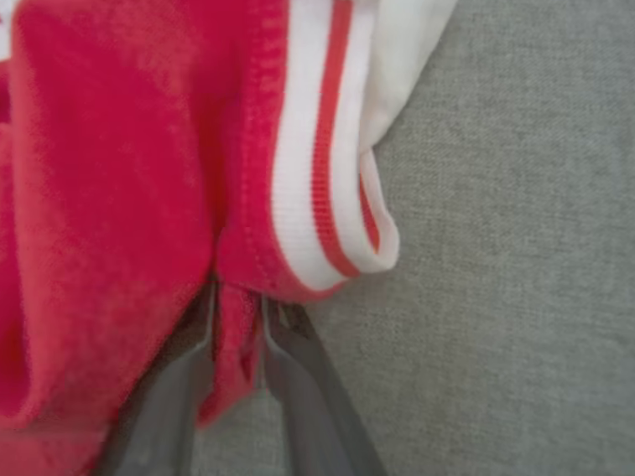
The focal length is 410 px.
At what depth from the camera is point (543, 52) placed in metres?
0.12

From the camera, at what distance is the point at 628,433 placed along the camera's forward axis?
0.281 feet

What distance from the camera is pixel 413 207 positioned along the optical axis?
105mm

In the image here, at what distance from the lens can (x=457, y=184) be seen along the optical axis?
4.21 inches

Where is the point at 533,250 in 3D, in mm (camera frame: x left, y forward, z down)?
(-48, 100, 3)

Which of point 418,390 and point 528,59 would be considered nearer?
point 418,390

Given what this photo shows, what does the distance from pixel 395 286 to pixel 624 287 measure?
4.7cm

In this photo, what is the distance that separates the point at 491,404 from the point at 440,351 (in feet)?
0.04

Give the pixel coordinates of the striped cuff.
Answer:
(332,183)

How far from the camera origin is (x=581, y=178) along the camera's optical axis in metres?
0.11

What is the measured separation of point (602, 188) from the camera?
0.10 m

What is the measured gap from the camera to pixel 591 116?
0.365ft

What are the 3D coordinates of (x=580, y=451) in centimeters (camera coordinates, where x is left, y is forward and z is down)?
(-5.0, 8.6, 4.1)

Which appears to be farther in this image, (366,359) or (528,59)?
(528,59)

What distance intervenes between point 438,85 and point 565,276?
58mm

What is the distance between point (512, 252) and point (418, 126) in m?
0.04

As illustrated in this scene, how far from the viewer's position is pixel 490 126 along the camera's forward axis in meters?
0.11
